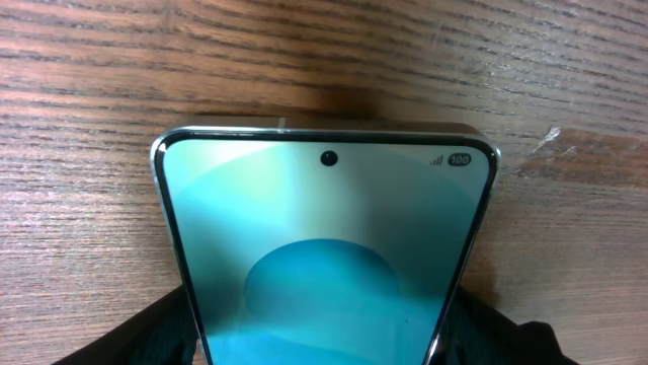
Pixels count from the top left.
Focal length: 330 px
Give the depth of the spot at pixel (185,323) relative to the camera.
approximately 8.4 cm
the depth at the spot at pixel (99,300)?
approximately 9.2 cm
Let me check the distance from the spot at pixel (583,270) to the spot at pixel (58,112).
approximately 19.4 cm
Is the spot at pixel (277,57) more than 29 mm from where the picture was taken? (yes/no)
yes
